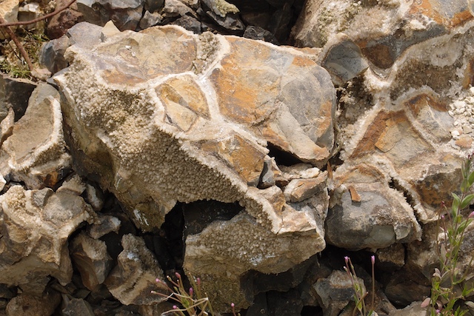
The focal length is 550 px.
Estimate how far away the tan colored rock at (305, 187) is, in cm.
251.4
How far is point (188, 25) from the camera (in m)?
3.38
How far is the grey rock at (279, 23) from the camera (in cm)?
351.2
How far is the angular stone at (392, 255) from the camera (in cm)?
294.3
